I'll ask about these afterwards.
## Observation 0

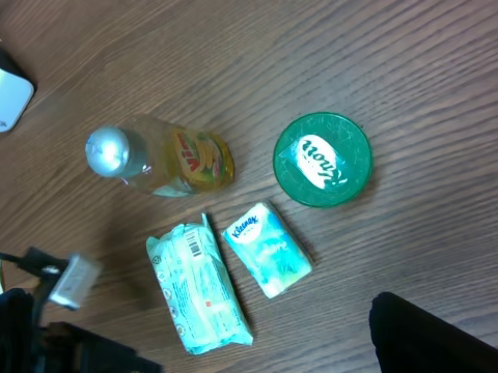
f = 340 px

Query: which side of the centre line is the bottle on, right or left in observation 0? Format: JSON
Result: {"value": "left"}
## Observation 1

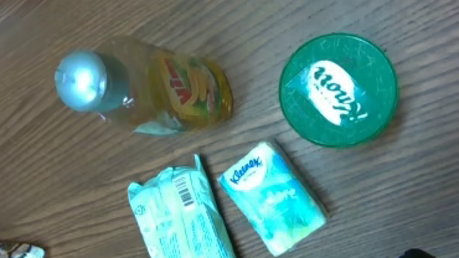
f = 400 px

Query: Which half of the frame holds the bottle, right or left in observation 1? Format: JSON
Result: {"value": "left"}
